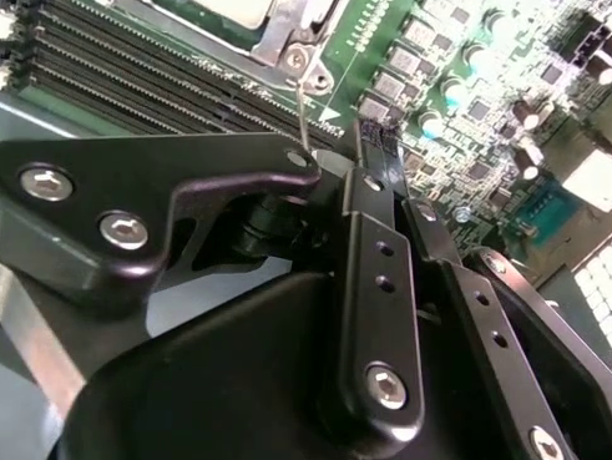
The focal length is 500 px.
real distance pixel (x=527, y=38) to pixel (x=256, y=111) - 4in.
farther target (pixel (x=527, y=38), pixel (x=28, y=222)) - Pixel (x=527, y=38).
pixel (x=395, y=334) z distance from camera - 3in.
